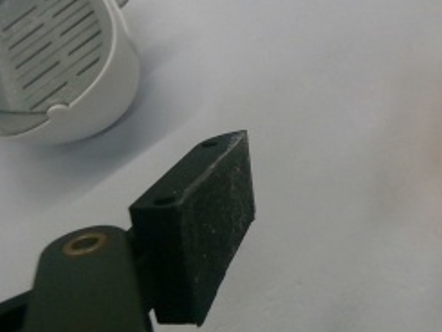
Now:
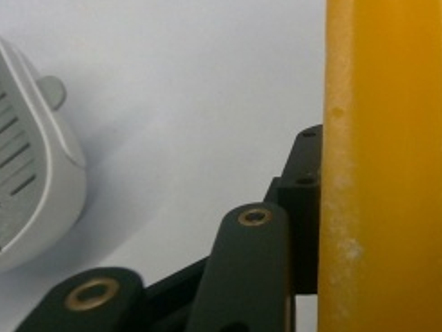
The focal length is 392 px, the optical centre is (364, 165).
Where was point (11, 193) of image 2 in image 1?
[77, 74]
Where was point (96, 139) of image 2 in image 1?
[148, 54]
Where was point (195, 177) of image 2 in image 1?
[232, 86]
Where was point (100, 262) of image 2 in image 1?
[144, 150]
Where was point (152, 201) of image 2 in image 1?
[193, 103]
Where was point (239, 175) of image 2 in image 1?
[271, 86]
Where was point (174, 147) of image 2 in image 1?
[215, 62]
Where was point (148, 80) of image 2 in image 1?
[196, 10]
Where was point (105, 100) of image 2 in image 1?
[158, 24]
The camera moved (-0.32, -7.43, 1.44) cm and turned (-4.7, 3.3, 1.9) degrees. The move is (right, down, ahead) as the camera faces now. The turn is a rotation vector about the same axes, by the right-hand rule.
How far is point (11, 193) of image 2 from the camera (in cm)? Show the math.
Match in image 1: (77, 74)
Lens distortion: small
With the camera's turn undone = (77, 74) rotated by (4.7, -3.3, -1.9) degrees = (30, 45)
Shift in y = 45 - 193 = -148 px
Pixels from centre = 45 - 165 = -120 px
Depth = (focal length * move down - pixels from centre * move ahead) / shift = (392 * (-7.43) - (-120) * 1.44) / (-148) = (-2912.56 - (-172.8)) / (-148) = -2739.76 / (-148) = 18.5 cm
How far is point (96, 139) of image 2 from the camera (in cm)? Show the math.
Match in image 1: (148, 54)
Lens distortion: small
With the camera's turn undone = (148, 54) rotated by (4.7, -3.3, -1.9) degrees = (107, 22)
Shift in y = 22 - 139 = -117 px
Pixels from centre = 22 - 165 = -143 px
Depth = (focal length * move down - pixels from centre * move ahead) / shift = (392 * (-7.43) - (-143) * 1.44) / (-117) = (-2912.56 - (-205.92)) / (-117) = -2706.64 / (-117) = 23.1 cm
